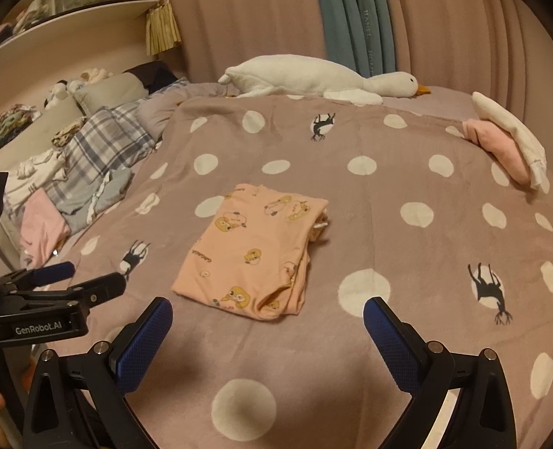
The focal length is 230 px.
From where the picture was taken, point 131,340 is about 66 millimeters away.
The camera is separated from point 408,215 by 348 millimeters.
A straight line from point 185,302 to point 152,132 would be 875 millimeters long.
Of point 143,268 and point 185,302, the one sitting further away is point 143,268.
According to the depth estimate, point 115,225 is 475 millimeters from the camera.
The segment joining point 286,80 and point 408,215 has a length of 579 millimeters.
